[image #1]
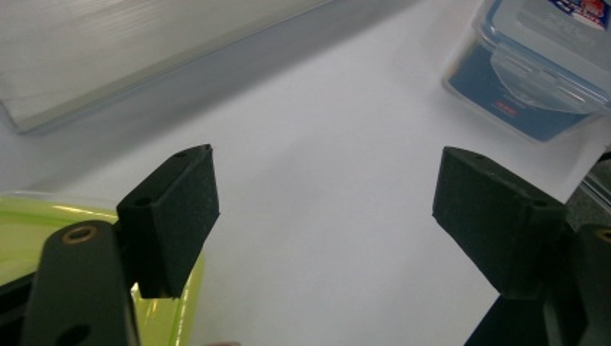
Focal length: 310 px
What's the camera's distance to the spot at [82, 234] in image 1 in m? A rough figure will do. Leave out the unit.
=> 0.07
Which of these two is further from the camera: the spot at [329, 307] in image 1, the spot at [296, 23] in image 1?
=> spot at [296, 23] in image 1
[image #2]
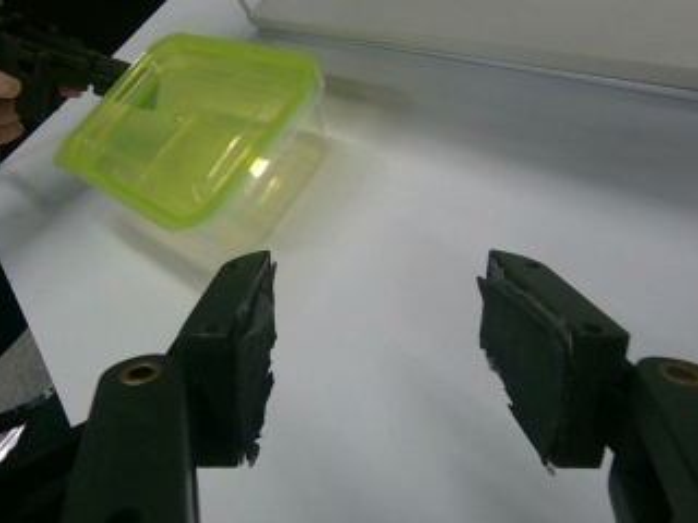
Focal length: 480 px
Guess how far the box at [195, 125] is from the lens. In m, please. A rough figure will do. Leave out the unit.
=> 0.25
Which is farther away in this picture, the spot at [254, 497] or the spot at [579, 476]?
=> spot at [254, 497]
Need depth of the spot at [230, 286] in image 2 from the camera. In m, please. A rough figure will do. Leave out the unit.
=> 0.09
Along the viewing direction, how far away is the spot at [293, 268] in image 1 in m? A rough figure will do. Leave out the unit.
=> 0.19
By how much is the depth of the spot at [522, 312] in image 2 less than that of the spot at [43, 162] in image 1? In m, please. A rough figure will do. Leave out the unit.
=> 0.11
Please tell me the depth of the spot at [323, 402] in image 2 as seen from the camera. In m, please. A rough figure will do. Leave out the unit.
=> 0.19
